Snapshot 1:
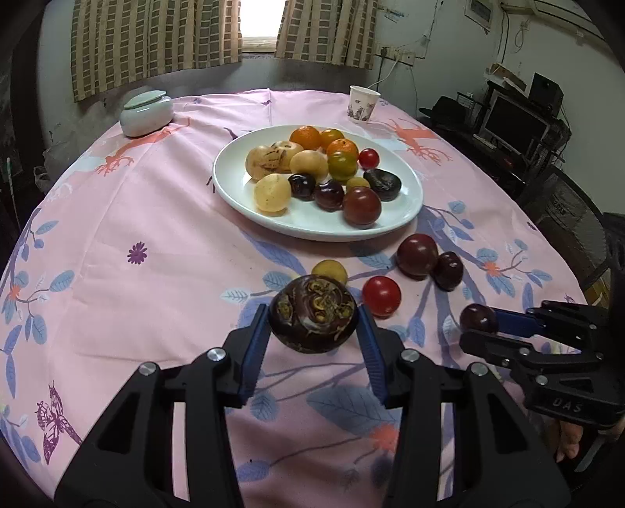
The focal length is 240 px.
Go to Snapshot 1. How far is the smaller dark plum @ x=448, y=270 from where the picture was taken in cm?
19.7 centimeters
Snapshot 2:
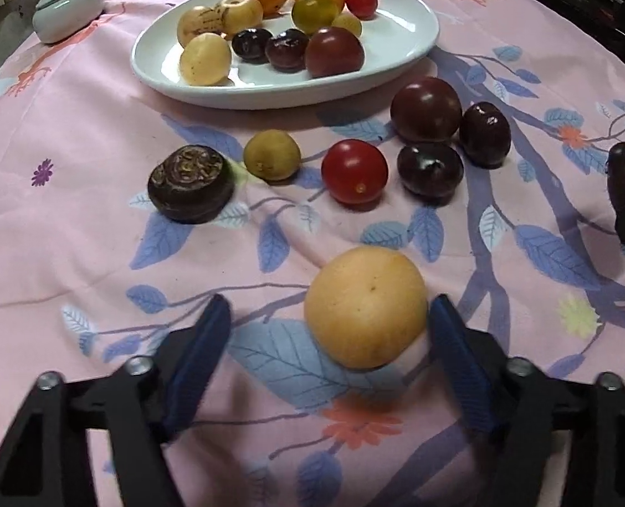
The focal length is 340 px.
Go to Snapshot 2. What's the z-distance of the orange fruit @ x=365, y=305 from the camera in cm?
10.7 centimeters
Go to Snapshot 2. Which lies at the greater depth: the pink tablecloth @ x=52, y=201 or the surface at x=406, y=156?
the pink tablecloth @ x=52, y=201
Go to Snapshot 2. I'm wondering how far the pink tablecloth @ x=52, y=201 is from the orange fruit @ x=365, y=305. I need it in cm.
21.1 centimeters
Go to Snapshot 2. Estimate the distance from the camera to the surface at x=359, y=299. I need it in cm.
10.8 centimeters
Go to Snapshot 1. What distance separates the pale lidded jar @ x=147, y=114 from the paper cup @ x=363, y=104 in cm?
48.3 centimeters
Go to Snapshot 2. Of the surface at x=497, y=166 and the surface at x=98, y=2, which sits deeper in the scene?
the surface at x=98, y=2
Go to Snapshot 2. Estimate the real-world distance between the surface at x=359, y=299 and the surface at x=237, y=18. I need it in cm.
26.0 centimeters
